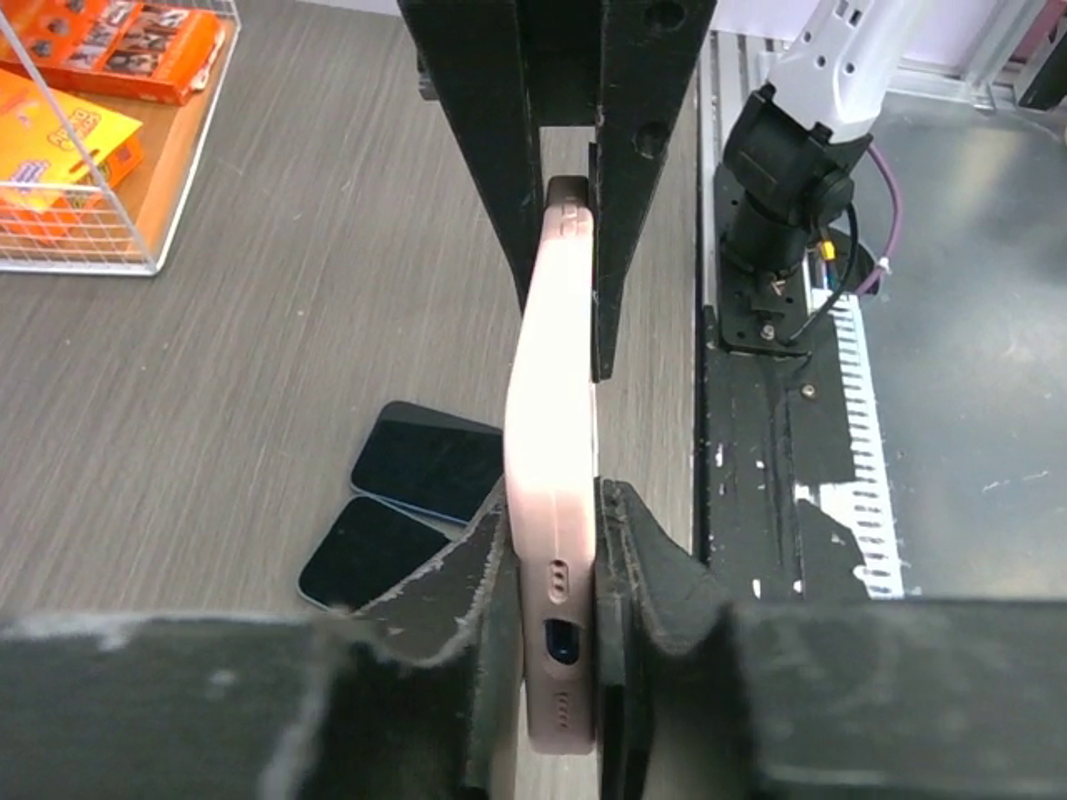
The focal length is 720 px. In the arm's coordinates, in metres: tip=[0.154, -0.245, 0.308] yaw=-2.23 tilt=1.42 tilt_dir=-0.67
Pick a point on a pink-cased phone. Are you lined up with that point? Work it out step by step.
Pink-cased phone: at (549, 415)
Going straight down, the gripper lands at: (566, 490)
Error right in the image ≈ -0.006 m
Error up in the image ≈ -0.012 m (measured in the arm's xy plane; from this camera angle, the point appears above the landing spot)
Image right, in the arm's axes = (cos(yaw), sin(yaw)) = (cos(-2.23), sin(-2.23)) = (-0.612, -0.790)
Image up, in the arm's axes = (-sin(yaw), cos(yaw)) = (0.790, -0.612)
Move = error right × image right + error up × image up = -0.006 × (-0.612, -0.790) + (-0.012) × (0.790, -0.612) = (-0.006, 0.012) m
New position = tip + move = (0.154, -0.245) + (-0.006, 0.012) = (0.148, -0.233) m
Length of the move = √((-0.006)² + 0.012²) = 0.013 m
Lined up (within 0.02 m)? 0.013 < 0.02, so yes
